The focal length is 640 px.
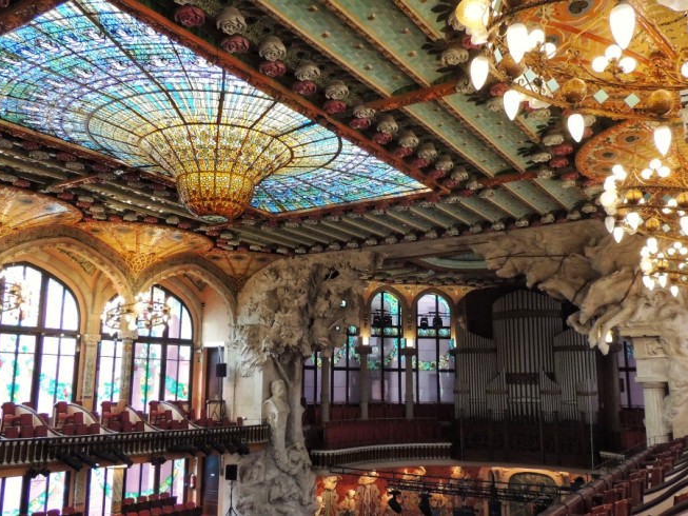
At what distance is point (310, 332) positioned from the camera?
19993 mm

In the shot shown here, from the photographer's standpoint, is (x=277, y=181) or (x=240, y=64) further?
(x=277, y=181)

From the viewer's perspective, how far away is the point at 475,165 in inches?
469

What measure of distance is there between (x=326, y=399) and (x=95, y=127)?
47.4ft

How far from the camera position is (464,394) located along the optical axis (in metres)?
22.7

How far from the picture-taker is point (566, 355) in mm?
21103

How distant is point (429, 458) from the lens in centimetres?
2230

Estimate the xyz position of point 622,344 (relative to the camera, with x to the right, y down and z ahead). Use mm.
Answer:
(9161, 2863, 20991)

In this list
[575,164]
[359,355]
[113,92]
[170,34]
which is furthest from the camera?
[359,355]

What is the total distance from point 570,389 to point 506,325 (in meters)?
3.07

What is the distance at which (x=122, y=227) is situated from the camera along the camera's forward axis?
662 inches

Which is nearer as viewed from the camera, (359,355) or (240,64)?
(240,64)

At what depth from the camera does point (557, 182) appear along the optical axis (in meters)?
12.8

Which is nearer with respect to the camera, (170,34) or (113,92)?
(170,34)

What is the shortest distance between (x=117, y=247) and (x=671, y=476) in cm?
1474

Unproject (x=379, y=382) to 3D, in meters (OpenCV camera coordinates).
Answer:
(1.38, 4.80, 24.42)

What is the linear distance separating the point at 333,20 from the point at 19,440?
38.3ft

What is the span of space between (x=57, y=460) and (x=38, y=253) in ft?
21.7

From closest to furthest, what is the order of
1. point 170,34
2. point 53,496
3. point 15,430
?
point 170,34
point 15,430
point 53,496

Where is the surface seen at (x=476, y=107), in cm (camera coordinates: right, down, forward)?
(198, -224, 950)

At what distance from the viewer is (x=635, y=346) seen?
13.8 m

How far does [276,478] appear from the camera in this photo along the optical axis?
1961 cm

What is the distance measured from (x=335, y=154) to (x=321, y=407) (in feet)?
43.8
